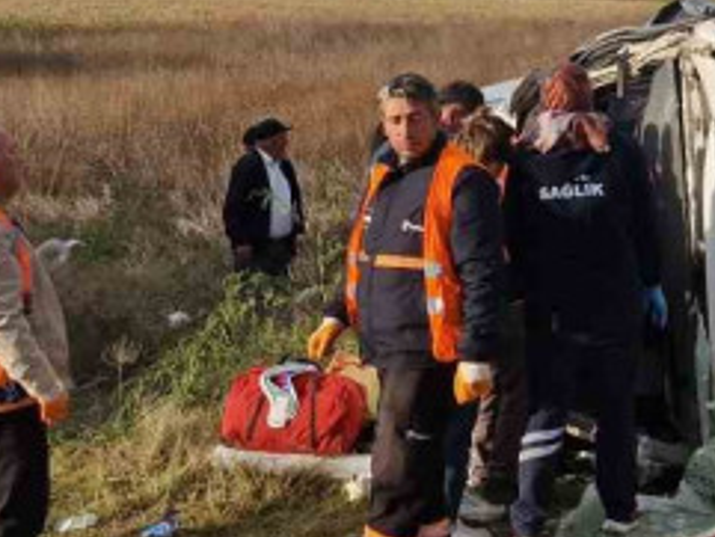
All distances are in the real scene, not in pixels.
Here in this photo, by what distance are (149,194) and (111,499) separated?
19.3ft

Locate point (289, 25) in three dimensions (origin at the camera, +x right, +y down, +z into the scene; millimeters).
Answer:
(-1303, -4770, 32135)

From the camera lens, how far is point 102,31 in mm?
31832

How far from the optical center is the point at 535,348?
556 cm

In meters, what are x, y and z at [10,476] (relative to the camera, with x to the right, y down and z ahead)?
(-1.04, 0.63, 5.24)

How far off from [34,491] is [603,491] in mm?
1823

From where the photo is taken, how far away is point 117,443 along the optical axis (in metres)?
7.36

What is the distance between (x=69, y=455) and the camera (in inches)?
291

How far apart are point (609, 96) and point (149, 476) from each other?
8.34 ft

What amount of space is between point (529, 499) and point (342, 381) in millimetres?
1293

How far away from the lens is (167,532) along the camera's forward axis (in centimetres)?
629

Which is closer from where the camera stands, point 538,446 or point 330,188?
point 538,446

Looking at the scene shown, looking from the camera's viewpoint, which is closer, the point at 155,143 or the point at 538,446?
the point at 538,446

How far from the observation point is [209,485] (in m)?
6.57

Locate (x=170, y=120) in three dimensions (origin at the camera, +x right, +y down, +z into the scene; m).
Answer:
(-1.68, -1.37, 15.24)

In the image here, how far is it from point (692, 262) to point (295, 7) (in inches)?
1452

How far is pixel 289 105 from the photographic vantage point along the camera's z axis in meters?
16.2

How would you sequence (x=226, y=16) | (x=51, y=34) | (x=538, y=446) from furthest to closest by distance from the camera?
(x=226, y=16), (x=51, y=34), (x=538, y=446)

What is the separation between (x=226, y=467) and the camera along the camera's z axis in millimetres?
6611

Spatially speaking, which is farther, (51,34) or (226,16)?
(226,16)

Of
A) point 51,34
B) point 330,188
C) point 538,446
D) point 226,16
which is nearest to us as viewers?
point 538,446

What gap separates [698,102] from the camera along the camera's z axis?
229 inches

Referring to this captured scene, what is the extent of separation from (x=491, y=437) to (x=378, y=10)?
37.2 m
